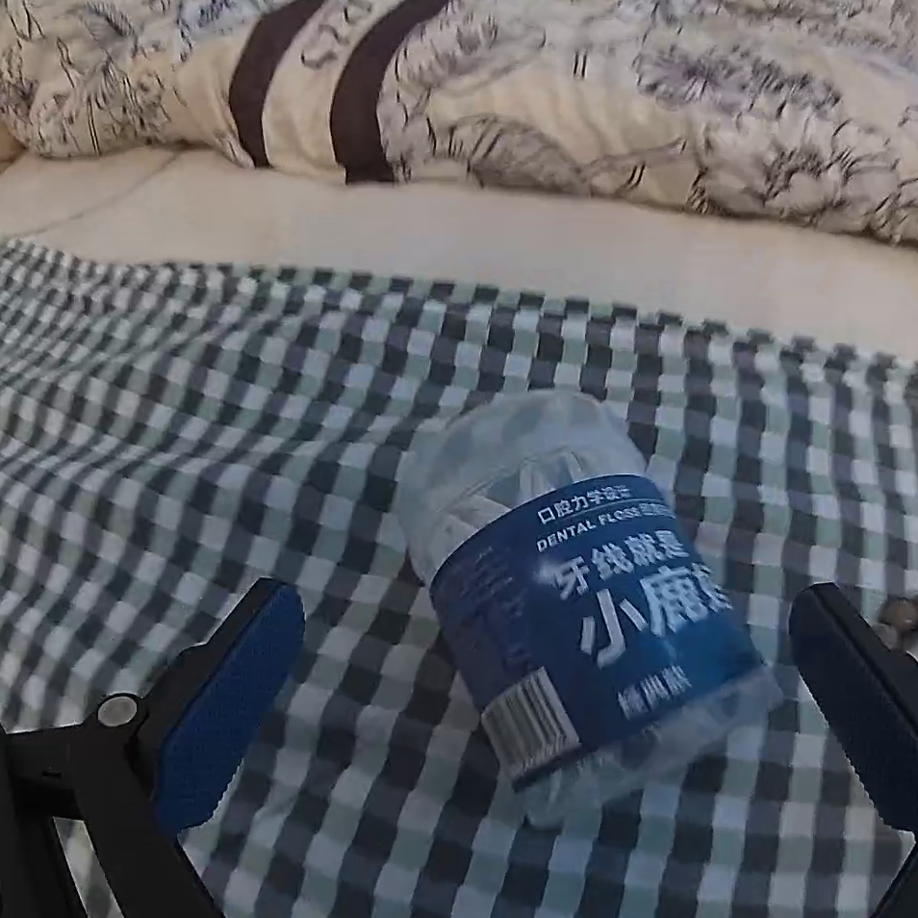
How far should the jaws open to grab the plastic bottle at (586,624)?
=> 0.053 metres.
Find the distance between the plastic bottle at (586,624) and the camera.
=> 0.102 metres.
